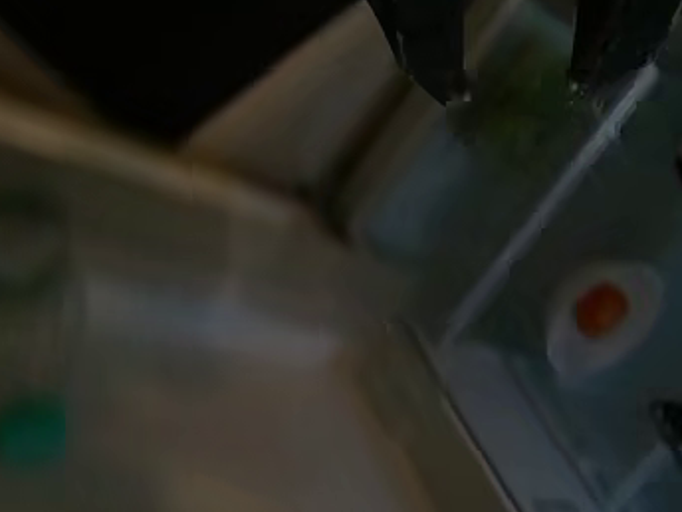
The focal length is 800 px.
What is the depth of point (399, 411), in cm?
67.3
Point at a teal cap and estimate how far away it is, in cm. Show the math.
Pixel: (30, 423)
Edges: (28, 395), (28, 467)
Apparent size = 467 - 395 = 72 px
True size ≈ 2.9 cm
Depth = focal length * true size / apparent size = 800 * 2.9 / 72 = 32.2 cm
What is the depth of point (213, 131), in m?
0.886
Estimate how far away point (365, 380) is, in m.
0.697
